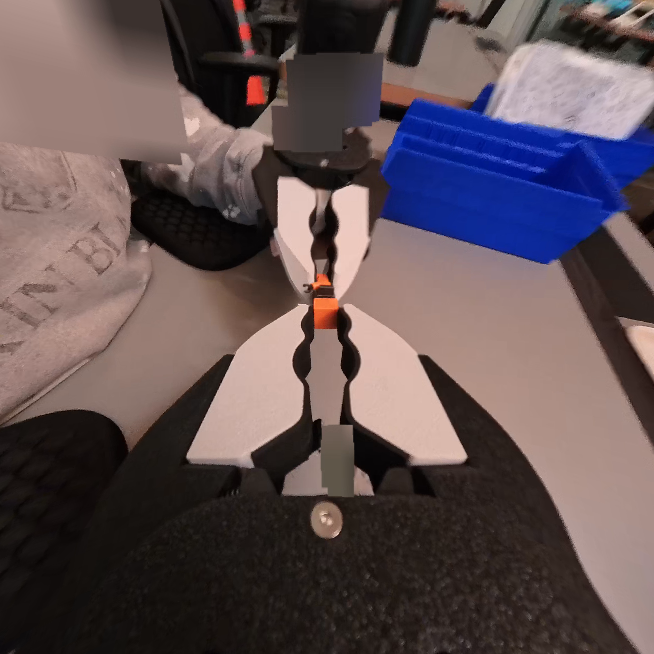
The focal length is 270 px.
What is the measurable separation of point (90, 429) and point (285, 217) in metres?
0.206

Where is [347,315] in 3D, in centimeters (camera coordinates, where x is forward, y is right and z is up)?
(11.7, 0.9, 0.5)

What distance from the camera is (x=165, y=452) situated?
64 mm

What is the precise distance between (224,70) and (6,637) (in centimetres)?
97.4

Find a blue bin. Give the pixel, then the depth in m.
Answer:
(495, 198), 0.348 m

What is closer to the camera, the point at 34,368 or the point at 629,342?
the point at 34,368

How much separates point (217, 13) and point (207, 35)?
0.401 feet

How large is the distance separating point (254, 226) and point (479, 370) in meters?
0.317

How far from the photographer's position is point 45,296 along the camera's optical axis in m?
0.208

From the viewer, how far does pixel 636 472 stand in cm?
24.8

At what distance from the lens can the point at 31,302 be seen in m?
0.201

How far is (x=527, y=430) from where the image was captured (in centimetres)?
25.8

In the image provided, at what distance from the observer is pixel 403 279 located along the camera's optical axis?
35.4 cm

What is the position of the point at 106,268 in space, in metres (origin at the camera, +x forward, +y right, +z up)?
(0.241, -0.193, 0.052)

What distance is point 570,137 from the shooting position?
463 millimetres

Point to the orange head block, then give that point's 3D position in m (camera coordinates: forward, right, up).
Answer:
[325,313], at (0.131, -0.001, 0.006)

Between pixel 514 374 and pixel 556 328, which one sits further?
pixel 556 328

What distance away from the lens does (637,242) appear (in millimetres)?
482
